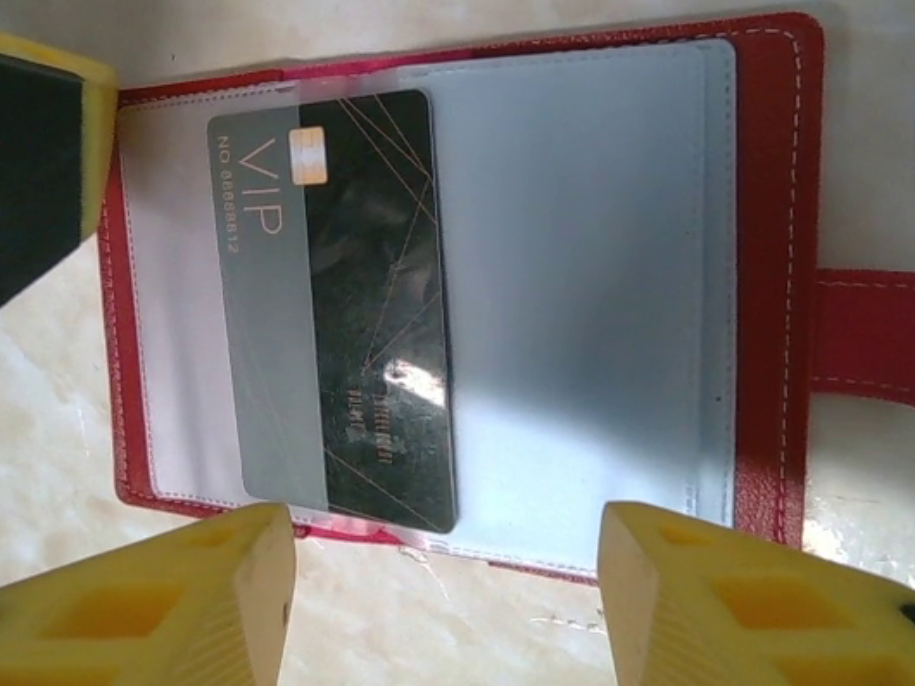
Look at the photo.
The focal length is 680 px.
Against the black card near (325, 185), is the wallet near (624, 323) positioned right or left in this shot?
right
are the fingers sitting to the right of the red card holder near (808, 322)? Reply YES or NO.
NO
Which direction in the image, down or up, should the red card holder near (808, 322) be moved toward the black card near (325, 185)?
up
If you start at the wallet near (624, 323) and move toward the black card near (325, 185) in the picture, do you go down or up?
up
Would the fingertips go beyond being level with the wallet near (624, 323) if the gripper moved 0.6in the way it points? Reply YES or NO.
NO
